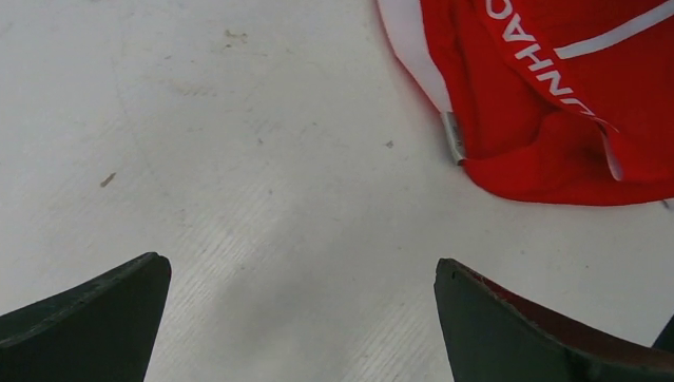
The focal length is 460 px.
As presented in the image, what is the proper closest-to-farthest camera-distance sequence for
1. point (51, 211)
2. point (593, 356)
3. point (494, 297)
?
point (593, 356) < point (494, 297) < point (51, 211)

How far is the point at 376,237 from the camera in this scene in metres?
0.300

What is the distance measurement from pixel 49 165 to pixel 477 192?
282 millimetres

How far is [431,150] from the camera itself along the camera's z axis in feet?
1.033

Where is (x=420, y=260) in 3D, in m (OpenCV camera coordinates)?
(0.055, 0.046, 0.301)

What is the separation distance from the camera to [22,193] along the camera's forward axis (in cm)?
27.9

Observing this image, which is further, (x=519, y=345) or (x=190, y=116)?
(x=190, y=116)

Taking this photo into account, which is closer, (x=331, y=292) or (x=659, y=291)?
(x=331, y=292)

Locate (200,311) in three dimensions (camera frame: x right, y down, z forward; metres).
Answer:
(-0.086, 0.076, 0.280)

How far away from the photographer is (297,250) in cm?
29.3

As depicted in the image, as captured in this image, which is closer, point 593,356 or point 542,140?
point 593,356

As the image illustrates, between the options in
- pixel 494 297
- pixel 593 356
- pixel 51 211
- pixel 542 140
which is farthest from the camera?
pixel 542 140

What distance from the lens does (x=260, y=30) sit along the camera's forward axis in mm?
316

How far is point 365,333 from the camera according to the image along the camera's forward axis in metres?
0.289

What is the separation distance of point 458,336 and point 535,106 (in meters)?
0.241

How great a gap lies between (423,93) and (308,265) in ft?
0.465

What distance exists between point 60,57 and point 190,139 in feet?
0.337

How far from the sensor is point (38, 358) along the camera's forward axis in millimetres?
77

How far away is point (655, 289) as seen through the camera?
0.316m

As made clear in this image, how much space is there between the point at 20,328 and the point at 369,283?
0.759 ft

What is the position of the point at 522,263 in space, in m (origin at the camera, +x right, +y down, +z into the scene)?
(0.124, 0.049, 0.309)

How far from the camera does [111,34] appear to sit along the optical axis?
0.994ft

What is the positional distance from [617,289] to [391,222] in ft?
0.529
